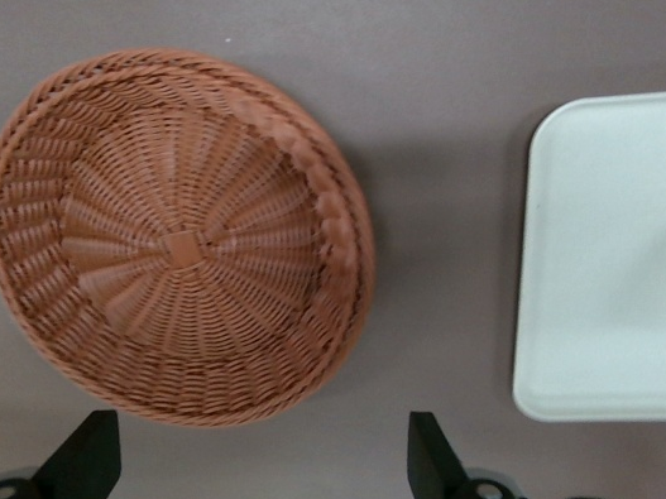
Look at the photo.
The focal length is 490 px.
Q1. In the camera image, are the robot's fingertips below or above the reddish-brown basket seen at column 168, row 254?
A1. In the camera image, the robot's fingertips are below the reddish-brown basket seen at column 168, row 254.

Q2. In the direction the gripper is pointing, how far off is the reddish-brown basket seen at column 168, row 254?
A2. Around 242 mm to go.

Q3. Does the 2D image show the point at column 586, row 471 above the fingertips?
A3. No.

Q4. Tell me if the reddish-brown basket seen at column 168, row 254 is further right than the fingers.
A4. No

